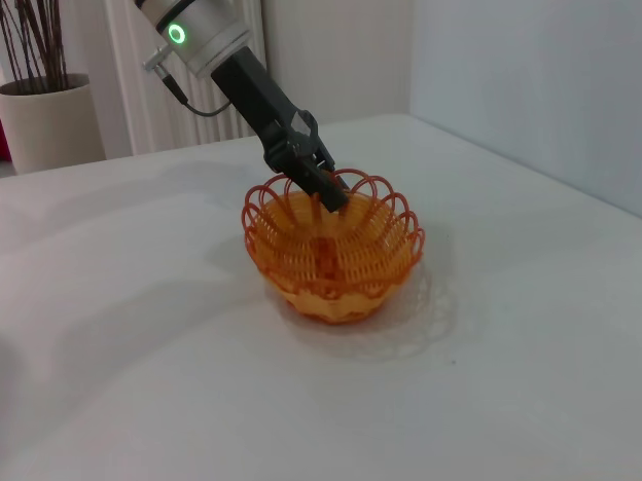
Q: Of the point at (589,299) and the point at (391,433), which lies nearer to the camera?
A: The point at (391,433).
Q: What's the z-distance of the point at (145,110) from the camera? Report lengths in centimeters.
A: Approximately 176.2 cm.
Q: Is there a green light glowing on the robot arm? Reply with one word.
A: Yes
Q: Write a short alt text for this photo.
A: A robot arm reaches into an orange basket on a white surface.
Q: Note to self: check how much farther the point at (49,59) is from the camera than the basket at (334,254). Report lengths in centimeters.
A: Approximately 156.3 cm.
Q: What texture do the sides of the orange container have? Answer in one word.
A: Woven
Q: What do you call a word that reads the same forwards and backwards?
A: A palindrome
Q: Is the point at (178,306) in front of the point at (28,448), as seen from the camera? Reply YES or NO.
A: NO.
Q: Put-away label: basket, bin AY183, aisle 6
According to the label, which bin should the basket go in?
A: Bin AY183
